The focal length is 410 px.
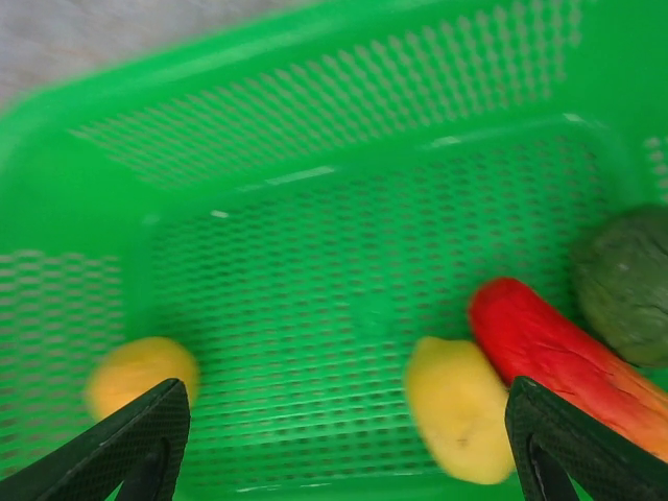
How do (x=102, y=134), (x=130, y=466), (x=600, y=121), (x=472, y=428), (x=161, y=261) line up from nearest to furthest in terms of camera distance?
(x=130, y=466) < (x=472, y=428) < (x=102, y=134) < (x=600, y=121) < (x=161, y=261)

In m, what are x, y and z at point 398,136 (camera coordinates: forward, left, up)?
(0.233, -0.034, 0.066)

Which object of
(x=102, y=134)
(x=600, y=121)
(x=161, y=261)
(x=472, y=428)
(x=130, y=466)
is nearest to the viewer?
(x=130, y=466)

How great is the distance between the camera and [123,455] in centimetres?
6.9

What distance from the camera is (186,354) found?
0.234 meters

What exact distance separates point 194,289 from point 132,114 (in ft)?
0.376

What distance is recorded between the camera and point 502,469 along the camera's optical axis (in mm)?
178

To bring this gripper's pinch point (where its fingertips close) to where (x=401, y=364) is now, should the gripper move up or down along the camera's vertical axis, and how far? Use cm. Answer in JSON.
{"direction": "down", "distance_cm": 3.0}

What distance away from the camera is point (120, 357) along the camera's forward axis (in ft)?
0.727

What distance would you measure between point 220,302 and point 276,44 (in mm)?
157

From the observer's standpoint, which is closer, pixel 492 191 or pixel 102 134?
pixel 102 134

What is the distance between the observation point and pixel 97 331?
241mm

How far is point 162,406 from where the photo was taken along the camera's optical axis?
0.082 metres

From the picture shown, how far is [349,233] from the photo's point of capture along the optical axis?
0.812 ft

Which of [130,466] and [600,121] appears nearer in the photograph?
[130,466]

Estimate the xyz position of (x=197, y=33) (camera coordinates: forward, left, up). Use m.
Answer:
(0.291, 0.101, 0.156)

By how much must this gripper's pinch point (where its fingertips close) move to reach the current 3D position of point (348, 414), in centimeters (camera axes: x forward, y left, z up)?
(14.0, -0.4, -6.0)

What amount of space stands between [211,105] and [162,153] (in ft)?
0.159

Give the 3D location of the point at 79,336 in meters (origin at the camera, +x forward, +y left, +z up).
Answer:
(0.231, 0.148, -0.049)

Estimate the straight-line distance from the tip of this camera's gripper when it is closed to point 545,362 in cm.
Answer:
12.6

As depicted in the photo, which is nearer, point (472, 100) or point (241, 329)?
point (472, 100)

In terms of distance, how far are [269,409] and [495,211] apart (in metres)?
0.177

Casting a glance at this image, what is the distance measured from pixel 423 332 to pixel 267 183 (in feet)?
0.433

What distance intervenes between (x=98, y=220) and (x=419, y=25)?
0.208 meters

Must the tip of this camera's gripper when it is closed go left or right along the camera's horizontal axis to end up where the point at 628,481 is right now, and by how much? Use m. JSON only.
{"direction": "right", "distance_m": 0.038}

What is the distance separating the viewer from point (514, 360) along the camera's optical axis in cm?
18.5

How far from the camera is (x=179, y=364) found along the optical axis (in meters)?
0.225
